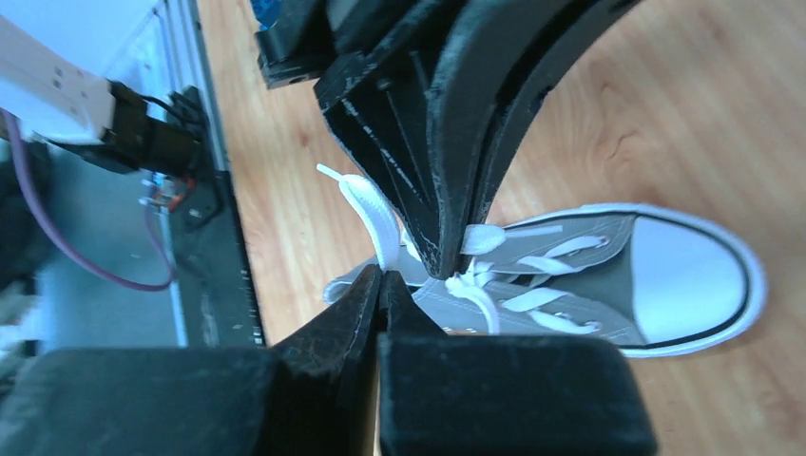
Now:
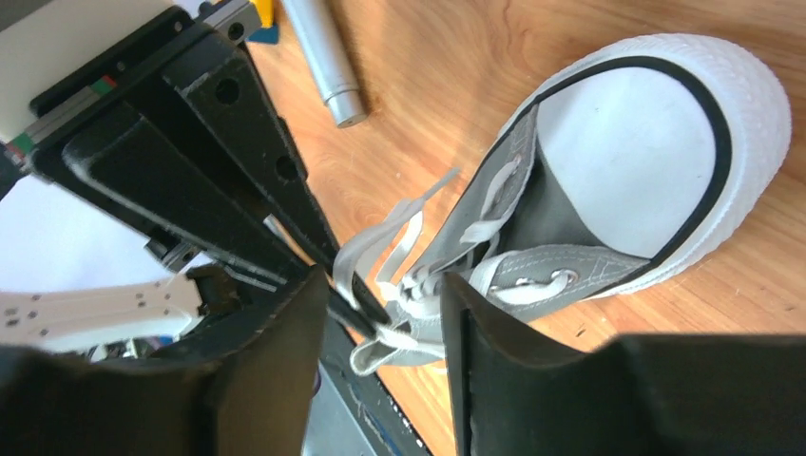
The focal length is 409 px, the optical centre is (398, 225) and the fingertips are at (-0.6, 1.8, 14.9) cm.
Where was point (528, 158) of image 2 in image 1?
[618, 245]
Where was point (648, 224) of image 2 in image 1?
[670, 324]
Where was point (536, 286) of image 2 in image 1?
[570, 322]
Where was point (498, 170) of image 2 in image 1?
[578, 235]
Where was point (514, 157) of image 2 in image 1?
[599, 235]
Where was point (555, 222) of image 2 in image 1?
[612, 292]
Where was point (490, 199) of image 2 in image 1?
[565, 250]
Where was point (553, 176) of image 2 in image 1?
[629, 265]
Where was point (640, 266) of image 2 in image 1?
[638, 344]
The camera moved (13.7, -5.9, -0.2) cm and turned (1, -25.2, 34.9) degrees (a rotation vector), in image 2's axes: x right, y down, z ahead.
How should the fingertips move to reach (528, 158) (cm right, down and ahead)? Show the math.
Same point in image 1: (618, 245)
Lens distortion: small
Corrected for the turn = (618, 245) rotated by (-1, 25.2, -34.9) degrees = (888, 4)
Disparity in x = 888 - 528 = 360 px
Pixels from centre = 888 - 398 = 490 px
Depth = (focal length × move right - pixels from centre × move ahead) / disparity = (409 × 13.7 - 490 × (-0.2)) / 360 = (5603.3 - (-98)) / 360 = 5701.3 / 360 = 15.8 cm
Right of the camera = (x - centre x) × depth / focal length = (528 - 398) × 15.8 / 409 = 5.0 cm
Down from the camera = (y - centre y) × depth / focal length = (158 - 225) × 15.8 / 409 = -2.6 cm
Offset = (right, down, depth) - fingertips = (5.0, -2.6, 15.8) - (-0.6, 1.8, 14.9) = (5.6, -4.4, 0.9) cm
Between the fingers? no
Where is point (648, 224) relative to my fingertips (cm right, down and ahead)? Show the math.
Same point in image 1: (670, 324)
Lens distortion: small
Corrected for the turn = (670, 324) rotated by (-1, 25.2, -34.9) degrees = (1084, 35)
Disparity in x = 1084 - 648 = 436 px
Pixels from centre = 1084 - 398 = 686 px
Depth = (focal length × move right - pixels from centre × move ahead) / disparity = (409 × 13.7 - 686 × (-0.2)) / 436 = (5603.3 - (-137.2)) / 436 = 5740.5 / 436 = 13.2 cm
Right of the camera = (x - centre x) × depth / focal length = (648 - 398) × 13.2 / 409 = 8.1 cm
Down from the camera = (y - centre y) × depth / focal length = (224 - 225) × 13.2 / 409 = 0.0 cm
Offset = (right, down, depth) - fingertips = (8.1, 0.0, 13.2) - (-0.6, 1.8, 14.9) = (8.7, -1.8, -1.7) cm
Between the fingers? no
